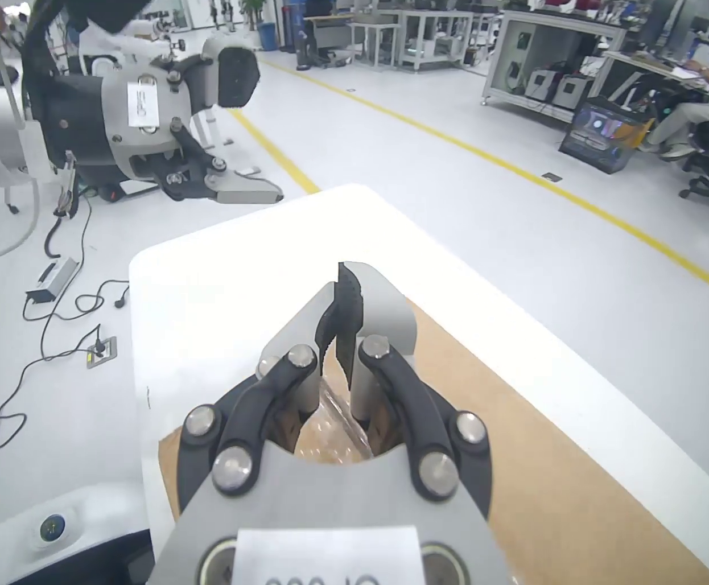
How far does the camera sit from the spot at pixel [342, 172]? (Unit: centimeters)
Roughly 204.2 cm.
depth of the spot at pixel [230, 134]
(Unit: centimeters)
That's 262.4 cm.
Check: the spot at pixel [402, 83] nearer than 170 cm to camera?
Nope.
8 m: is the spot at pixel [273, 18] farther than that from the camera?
Nope.
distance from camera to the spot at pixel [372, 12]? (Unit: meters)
That's 3.996 m.
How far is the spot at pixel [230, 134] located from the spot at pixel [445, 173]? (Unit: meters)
They're about 2.151 m apart.
